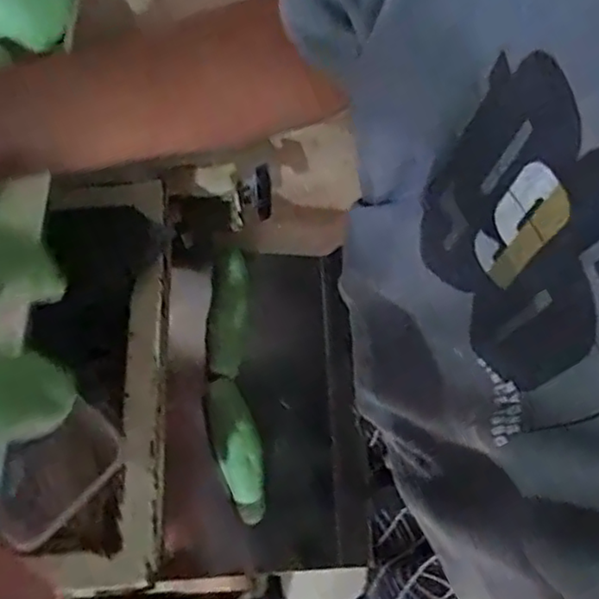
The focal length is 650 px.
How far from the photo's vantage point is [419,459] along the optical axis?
1.406ft

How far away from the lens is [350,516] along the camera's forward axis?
77.9cm

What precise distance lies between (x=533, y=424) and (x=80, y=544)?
0.47 m

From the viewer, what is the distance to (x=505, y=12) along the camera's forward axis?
0.29 metres

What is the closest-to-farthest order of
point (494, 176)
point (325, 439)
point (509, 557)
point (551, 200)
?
1. point (551, 200)
2. point (494, 176)
3. point (509, 557)
4. point (325, 439)

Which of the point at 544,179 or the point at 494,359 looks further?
the point at 494,359

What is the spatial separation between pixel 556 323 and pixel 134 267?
0.44m

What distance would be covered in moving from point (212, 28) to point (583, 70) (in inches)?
8.77

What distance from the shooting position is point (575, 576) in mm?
292

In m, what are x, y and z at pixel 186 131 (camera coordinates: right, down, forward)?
(-0.066, -0.099, 0.380)

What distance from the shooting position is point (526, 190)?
0.946ft

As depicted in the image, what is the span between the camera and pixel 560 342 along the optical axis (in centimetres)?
28.7

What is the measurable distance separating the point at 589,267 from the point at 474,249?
0.09 metres

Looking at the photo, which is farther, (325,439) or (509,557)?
(325,439)

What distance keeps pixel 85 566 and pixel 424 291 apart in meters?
0.38

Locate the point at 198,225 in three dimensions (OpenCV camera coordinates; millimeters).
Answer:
(-130, -97, 844)

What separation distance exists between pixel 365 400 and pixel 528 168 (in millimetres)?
246

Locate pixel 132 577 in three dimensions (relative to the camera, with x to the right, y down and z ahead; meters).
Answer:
(-0.140, 0.233, 0.566)

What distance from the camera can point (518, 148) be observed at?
0.28 meters

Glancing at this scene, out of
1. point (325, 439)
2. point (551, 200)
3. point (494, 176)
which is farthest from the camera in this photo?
point (325, 439)

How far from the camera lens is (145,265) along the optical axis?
0.63 meters

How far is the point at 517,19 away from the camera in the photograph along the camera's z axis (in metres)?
0.28
